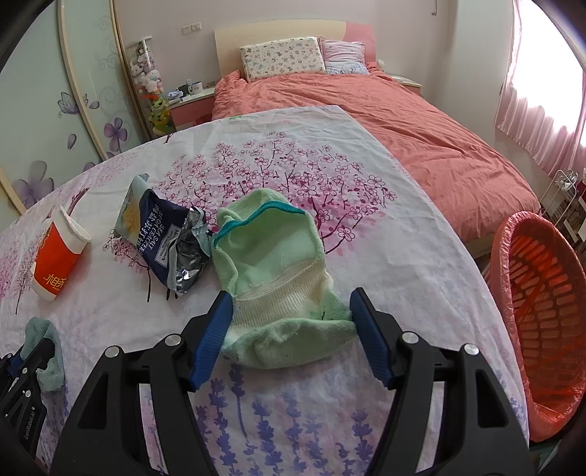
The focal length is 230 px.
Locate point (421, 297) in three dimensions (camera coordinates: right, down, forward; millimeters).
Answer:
(75, 34, 114)

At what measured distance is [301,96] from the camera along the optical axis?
3.562 ft

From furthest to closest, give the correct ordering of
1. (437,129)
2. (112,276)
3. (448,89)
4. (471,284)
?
(448,89), (437,129), (112,276), (471,284)

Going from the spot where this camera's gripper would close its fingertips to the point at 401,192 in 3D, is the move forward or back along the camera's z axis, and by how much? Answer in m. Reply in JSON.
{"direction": "forward", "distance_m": 0.041}

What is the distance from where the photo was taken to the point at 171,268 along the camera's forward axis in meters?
0.12

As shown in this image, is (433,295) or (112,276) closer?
(433,295)

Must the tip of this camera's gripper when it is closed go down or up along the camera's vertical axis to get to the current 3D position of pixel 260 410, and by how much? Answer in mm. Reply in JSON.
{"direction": "down", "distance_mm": 45}

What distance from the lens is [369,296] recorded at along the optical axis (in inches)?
4.66

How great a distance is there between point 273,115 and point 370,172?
17.8cm

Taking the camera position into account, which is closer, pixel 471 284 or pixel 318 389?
pixel 318 389

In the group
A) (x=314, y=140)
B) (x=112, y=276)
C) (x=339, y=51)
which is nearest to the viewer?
(x=112, y=276)

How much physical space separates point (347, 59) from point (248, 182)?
1.97 metres

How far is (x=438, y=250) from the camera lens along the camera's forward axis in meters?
0.13

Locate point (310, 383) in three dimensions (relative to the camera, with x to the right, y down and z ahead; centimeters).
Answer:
(0.8, 6.9, 9.3)

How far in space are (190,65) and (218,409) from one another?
217.9 cm

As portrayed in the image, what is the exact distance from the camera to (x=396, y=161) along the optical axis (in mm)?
203

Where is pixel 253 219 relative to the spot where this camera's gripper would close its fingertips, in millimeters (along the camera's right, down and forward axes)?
(-24, -48, 1)

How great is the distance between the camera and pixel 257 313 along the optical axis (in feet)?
0.35

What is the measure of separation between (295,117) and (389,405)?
12.43 inches

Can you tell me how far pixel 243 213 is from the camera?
0.14 metres

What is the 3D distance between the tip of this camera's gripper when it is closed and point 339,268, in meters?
0.03

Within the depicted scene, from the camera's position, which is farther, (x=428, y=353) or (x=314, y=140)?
(x=314, y=140)

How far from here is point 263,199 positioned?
13.9 centimetres

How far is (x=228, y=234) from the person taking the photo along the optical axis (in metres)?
0.13

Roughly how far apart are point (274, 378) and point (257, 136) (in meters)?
0.24

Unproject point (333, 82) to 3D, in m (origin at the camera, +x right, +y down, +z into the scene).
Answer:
(0.273, -1.063, 1.256)

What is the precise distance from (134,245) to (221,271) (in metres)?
0.08
